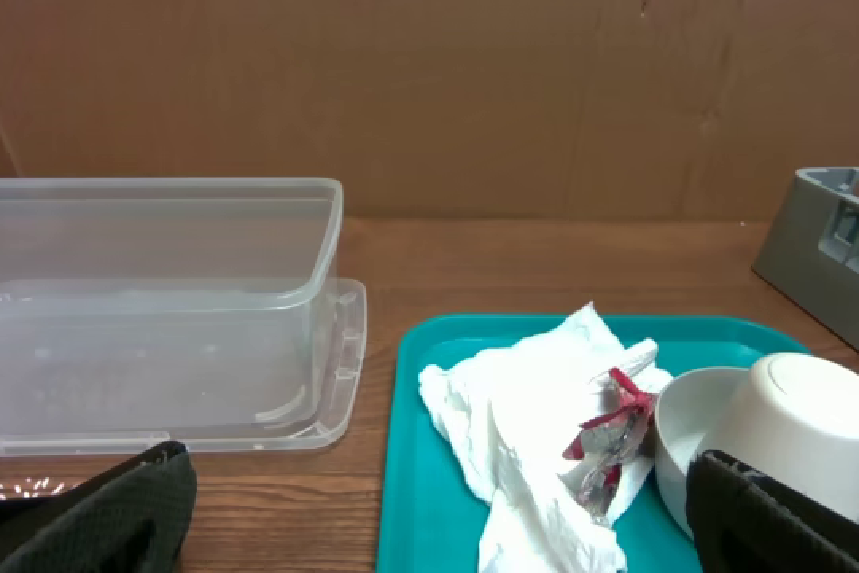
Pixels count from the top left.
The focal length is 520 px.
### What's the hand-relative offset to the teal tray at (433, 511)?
Left 0.006 m / down 0.151 m / forward 0.120 m

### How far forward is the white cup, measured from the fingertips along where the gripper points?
Roughly 0.098 m

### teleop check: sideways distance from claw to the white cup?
Right 0.152 m

